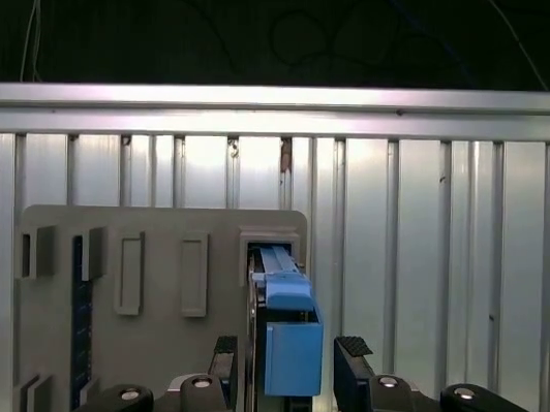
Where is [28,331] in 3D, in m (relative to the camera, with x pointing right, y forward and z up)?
(-0.182, 0.295, -0.093)

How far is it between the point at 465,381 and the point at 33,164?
36.5 centimetres

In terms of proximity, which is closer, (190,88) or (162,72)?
(190,88)

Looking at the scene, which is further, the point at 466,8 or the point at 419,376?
the point at 466,8

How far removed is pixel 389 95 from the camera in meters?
0.305

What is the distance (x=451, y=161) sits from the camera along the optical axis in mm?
312

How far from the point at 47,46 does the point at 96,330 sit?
43.23 inches

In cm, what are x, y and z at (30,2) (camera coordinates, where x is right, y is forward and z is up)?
(-68.7, 110.2, 57.2)

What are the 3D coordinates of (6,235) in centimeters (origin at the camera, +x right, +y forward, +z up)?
(-20.1, 29.8, -2.3)

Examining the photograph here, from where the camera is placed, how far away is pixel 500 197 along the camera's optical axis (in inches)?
12.41

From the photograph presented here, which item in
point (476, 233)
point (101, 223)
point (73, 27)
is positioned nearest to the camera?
point (101, 223)

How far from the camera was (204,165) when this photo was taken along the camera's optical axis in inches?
11.96

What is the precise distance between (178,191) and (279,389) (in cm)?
18.9

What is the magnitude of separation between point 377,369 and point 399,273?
0.074 m

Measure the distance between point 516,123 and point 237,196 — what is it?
217 millimetres

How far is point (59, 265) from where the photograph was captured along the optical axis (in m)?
0.291

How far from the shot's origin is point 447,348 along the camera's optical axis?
315 mm

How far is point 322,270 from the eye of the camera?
0.309 m

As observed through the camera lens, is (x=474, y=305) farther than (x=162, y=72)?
No

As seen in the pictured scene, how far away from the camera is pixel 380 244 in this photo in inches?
12.26

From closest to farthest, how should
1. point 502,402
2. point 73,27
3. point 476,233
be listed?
point 502,402, point 476,233, point 73,27

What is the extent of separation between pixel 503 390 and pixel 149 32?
113.7cm

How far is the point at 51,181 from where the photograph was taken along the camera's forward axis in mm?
299
